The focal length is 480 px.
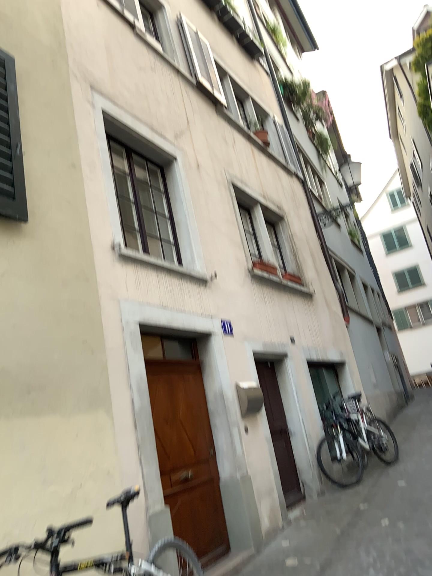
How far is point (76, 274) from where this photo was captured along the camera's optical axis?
11.2 feet

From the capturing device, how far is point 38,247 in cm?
314

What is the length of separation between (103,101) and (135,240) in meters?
1.36

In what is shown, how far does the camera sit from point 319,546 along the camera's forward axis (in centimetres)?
411

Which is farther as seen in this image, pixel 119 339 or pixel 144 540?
pixel 119 339

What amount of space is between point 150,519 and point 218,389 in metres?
1.59

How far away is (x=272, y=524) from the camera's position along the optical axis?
4.68 m

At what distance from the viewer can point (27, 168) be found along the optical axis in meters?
3.29

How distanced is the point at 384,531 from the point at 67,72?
15.5 ft

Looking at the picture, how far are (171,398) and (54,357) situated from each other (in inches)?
58.3

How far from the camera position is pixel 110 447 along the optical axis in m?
3.17

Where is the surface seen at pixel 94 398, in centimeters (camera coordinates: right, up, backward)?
(-81, -74, -319)

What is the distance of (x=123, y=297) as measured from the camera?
3770 millimetres

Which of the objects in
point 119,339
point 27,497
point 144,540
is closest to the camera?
point 27,497

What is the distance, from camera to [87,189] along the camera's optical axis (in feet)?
12.5

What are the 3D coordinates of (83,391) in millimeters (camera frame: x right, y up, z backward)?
(-864, -679, -3113)

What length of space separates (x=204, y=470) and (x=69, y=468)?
70.2 inches

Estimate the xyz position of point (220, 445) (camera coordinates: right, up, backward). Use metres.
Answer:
(0.03, -1.49, -4.50)

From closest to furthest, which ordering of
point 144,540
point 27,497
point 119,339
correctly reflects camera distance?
point 27,497, point 144,540, point 119,339

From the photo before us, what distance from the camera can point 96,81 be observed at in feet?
14.8

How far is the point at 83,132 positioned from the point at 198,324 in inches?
77.5

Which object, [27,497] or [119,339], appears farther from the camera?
[119,339]
